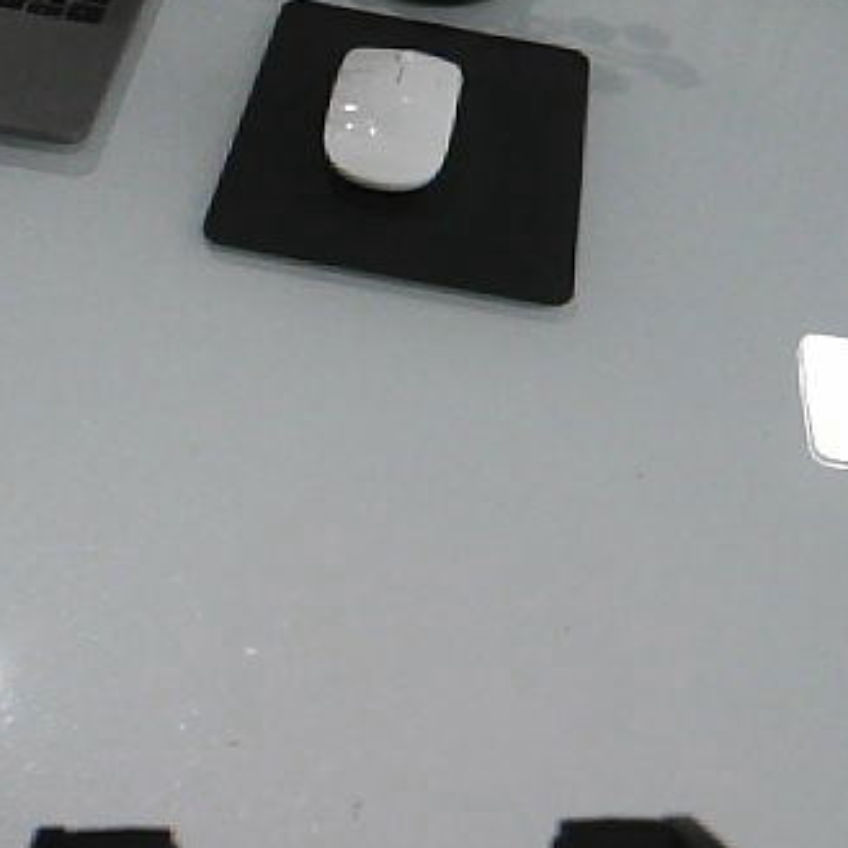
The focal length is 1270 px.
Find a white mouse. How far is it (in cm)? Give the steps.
Position in the image: (393, 101)
Endpoints: (331, 105), (449, 132)
Span in pixels = sqrt((449 - 331)^2 + (132 - 105)^2) = 121 px
Real span ≈ 5.6 cm
Distance from the camera = focal length * real span / span in pixels = 1270 * 5.6 / 121 = 58.8 cm
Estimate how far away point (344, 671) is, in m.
0.43
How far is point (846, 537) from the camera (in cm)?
48.8
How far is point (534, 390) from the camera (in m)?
0.52
